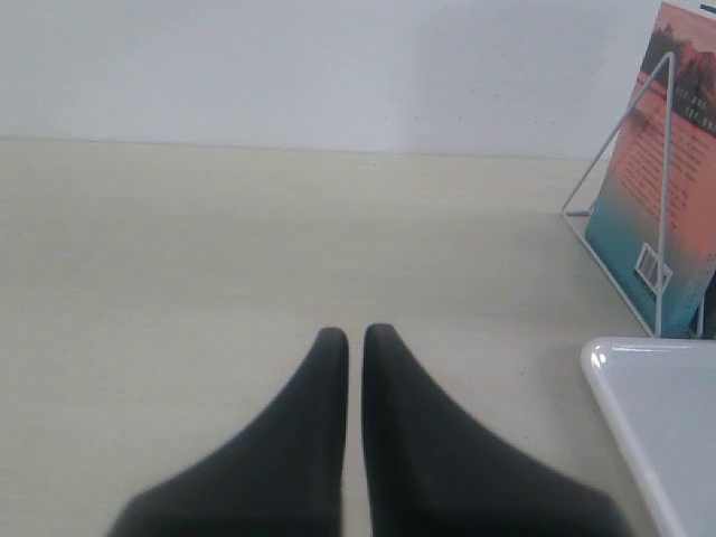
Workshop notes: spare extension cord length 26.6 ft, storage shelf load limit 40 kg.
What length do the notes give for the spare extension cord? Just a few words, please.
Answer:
26.6 ft
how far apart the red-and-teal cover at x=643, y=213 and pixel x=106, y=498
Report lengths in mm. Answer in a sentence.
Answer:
I get 422 millimeters.
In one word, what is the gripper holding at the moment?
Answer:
Nothing
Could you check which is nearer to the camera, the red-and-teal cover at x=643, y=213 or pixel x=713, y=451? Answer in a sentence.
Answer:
Pixel x=713, y=451 is the nearer one.
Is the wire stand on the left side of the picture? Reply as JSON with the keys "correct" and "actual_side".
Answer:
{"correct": false, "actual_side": "right"}
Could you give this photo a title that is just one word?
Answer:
Tabletop
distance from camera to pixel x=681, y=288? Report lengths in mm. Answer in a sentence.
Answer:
Pixel x=681, y=288 sits about 397 millimeters away.
